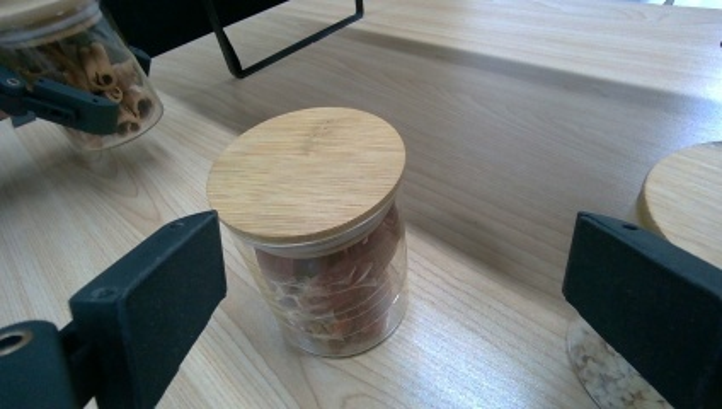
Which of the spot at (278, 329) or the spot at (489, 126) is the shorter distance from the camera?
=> The spot at (278, 329)
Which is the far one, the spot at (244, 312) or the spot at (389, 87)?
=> The spot at (389, 87)
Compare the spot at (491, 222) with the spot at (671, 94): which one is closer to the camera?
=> The spot at (491, 222)
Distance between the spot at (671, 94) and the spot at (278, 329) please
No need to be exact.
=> Around 12 in
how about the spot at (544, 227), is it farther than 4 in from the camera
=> Yes
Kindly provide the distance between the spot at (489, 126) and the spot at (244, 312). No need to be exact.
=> Around 7 in
